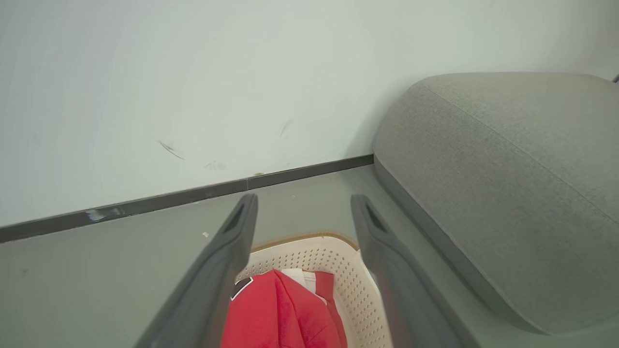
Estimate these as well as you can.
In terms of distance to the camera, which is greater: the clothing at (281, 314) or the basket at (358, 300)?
basket
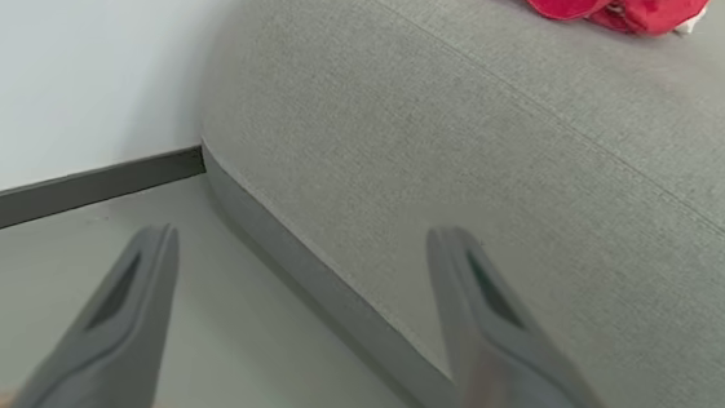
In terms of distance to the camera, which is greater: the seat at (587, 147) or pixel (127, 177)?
pixel (127, 177)
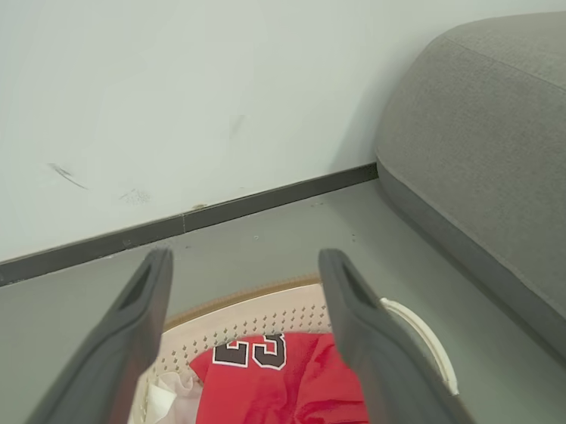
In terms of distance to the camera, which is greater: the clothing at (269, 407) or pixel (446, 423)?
clothing at (269, 407)
